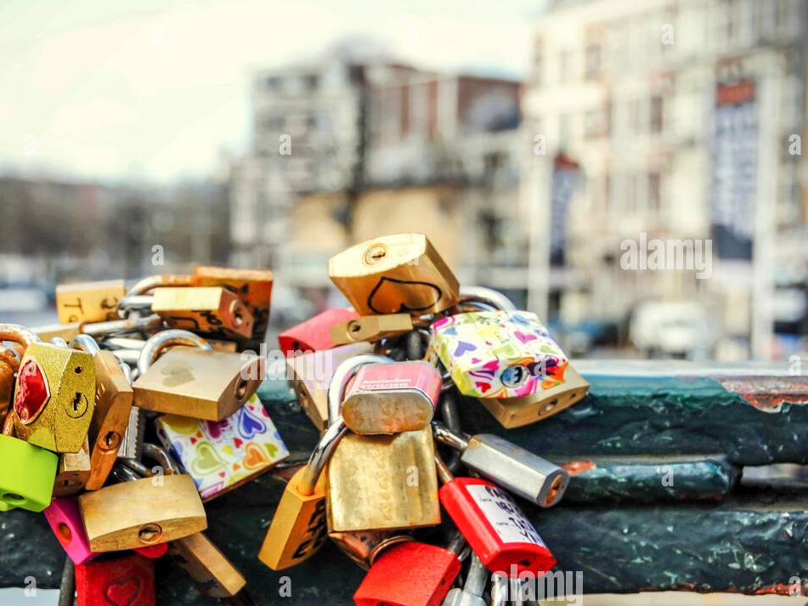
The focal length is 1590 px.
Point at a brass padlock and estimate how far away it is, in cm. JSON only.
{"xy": [106, 411], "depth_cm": 51.6}
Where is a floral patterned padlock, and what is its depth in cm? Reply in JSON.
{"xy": [497, 353], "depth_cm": 53.6}
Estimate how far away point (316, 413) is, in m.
0.565
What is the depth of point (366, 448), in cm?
53.3
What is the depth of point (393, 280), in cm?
56.5
